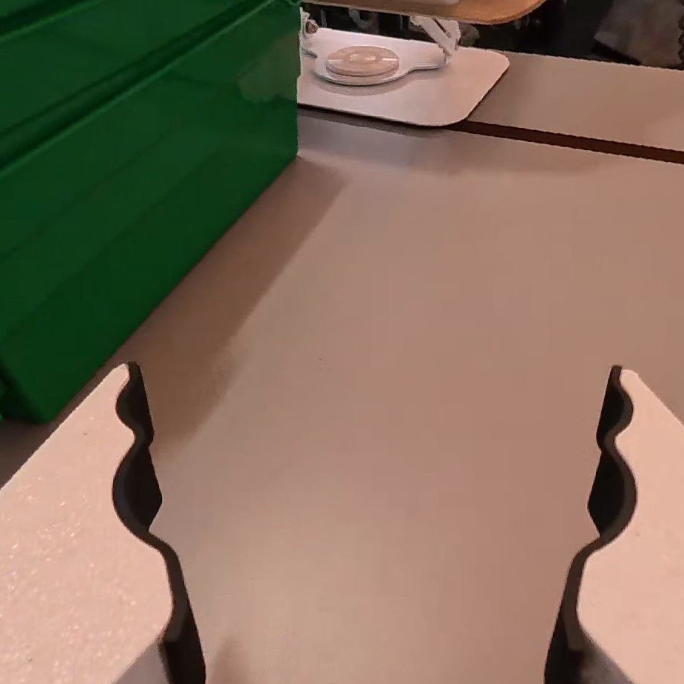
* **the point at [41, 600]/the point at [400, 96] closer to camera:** The point at [41, 600].
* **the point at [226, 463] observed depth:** 0.240 m.
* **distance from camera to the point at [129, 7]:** 0.252 m.
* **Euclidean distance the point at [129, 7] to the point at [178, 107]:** 0.046 m.
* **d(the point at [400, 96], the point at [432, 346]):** 0.293 m.
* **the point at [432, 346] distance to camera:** 0.285 m.
